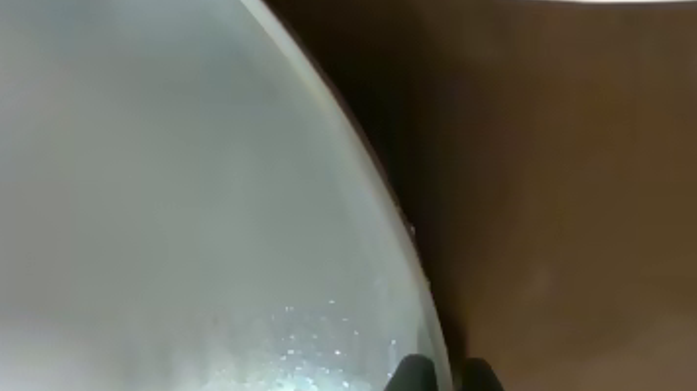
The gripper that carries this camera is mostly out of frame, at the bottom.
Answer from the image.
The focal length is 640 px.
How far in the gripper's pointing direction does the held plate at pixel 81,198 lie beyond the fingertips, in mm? roughly 21 millimetres
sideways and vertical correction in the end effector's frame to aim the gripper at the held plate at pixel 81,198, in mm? 61 millimetres to the left, 21 millimetres up
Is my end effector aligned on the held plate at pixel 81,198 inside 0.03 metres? no
